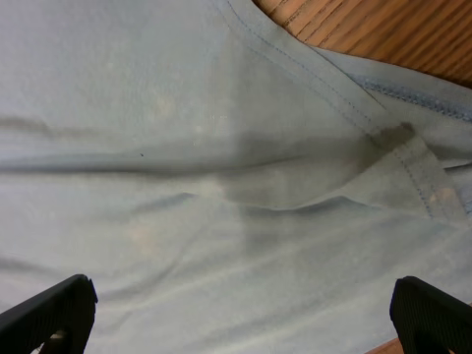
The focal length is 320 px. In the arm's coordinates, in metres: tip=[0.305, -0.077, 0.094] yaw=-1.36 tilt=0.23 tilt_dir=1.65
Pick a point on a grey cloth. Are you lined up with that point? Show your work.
Grey cloth: pixel (231, 168)
Spot straight below the gripper: (282, 172)
Error right in the image ≈ -0.031 m
Error up in the image ≈ -0.003 m
Image right, in the arm's axes = (cos(yaw), sin(yaw)) = (cos(-1.36), sin(-1.36)) = (0.209, -0.978)
Image up, in the arm's axes = (-sin(yaw), cos(yaw)) = (0.978, 0.209)
Move = error right × image right + error up × image up = -0.031 × (0.209, -0.978) + (-0.003) × (0.978, 0.209) = (-0.009, 0.030) m
New position = tip + move = (0.305, -0.077) + (-0.009, 0.030) = (0.296, -0.047) m
Length of the move = √((-0.009)² + 0.030²) = 0.031 m
Lined up (within 0.02 m)? 0.031 ≥ 0.02, so no
